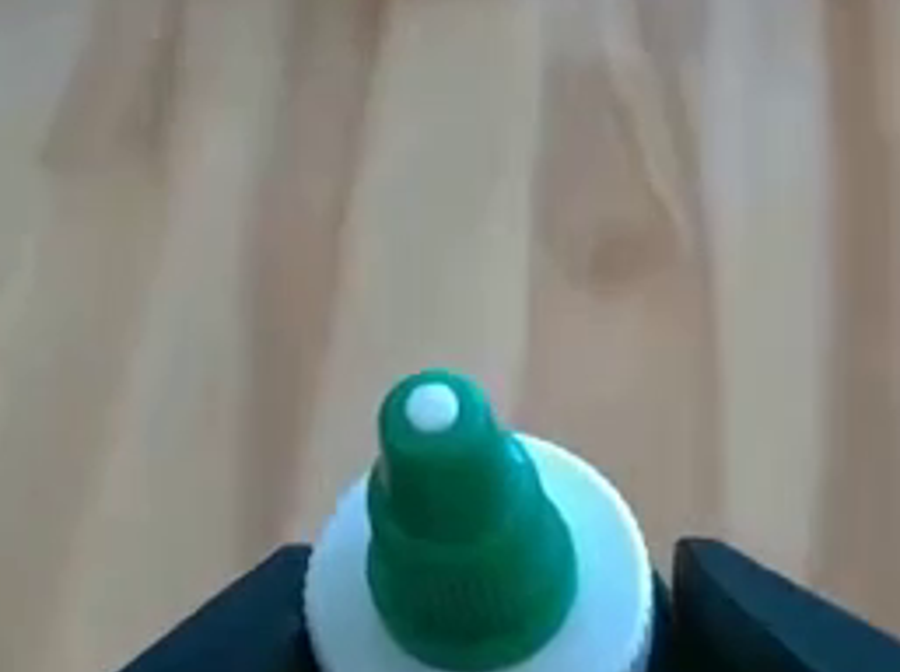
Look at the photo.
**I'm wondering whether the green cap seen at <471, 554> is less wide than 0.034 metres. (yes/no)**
yes

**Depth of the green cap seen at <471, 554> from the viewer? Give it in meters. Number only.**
0.081

